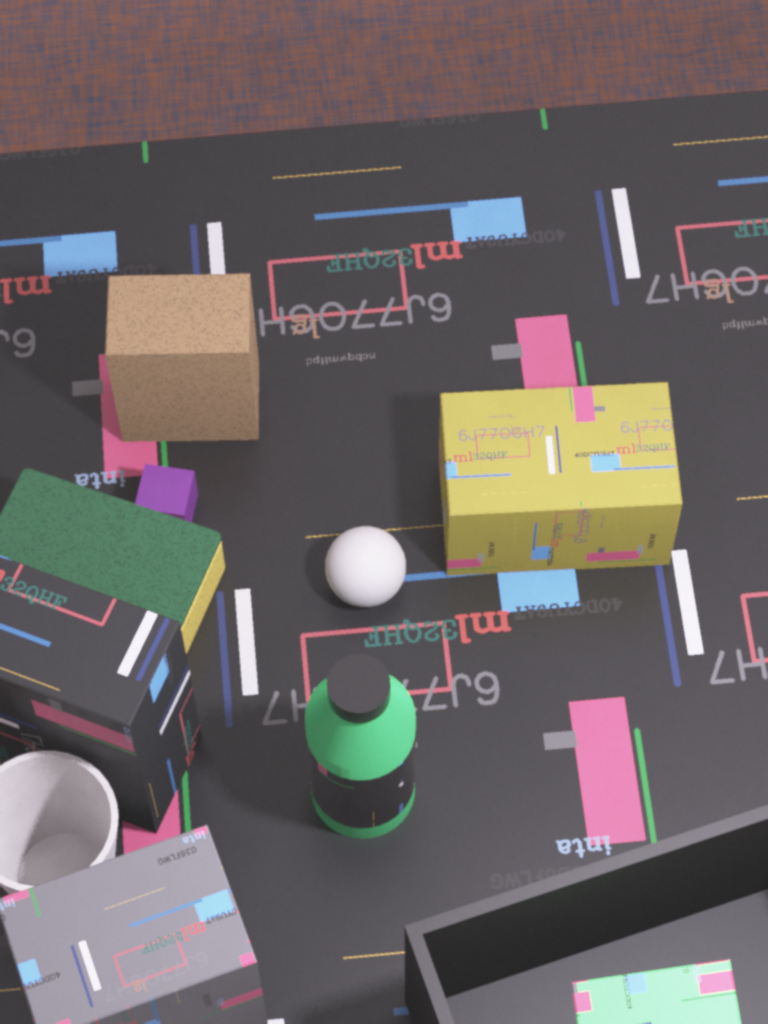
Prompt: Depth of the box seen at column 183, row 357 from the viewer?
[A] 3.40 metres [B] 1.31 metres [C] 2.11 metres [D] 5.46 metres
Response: [B] 1.31 metres

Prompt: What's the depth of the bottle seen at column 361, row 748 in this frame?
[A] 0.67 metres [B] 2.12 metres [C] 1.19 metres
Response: [C] 1.19 metres

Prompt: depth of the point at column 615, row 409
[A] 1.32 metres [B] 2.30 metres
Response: [A] 1.32 metres

